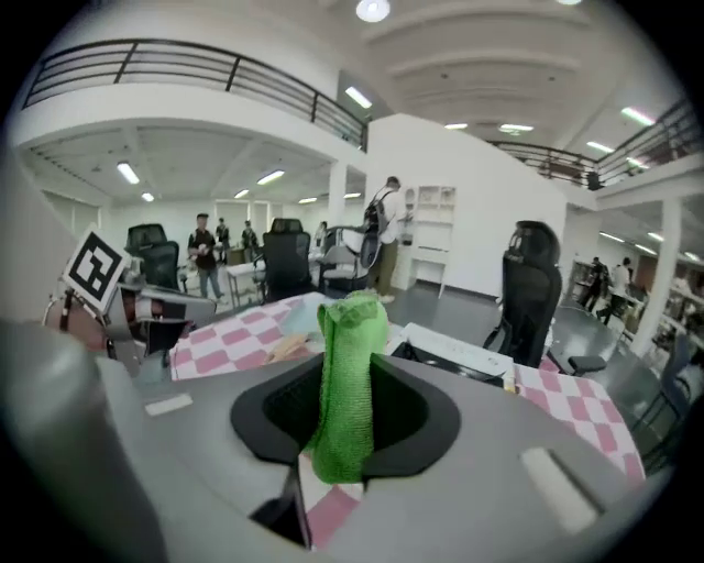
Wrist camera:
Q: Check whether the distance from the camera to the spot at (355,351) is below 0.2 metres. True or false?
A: True
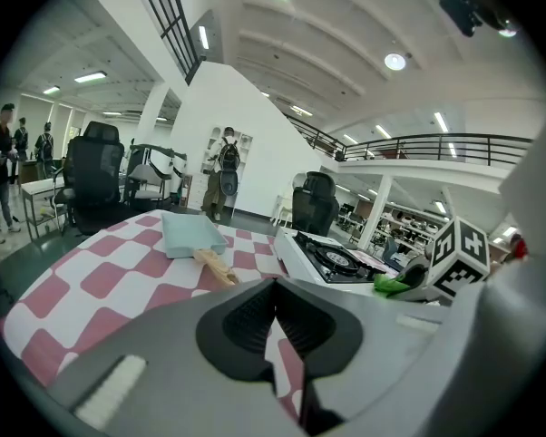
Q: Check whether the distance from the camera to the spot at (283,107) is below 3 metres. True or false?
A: False
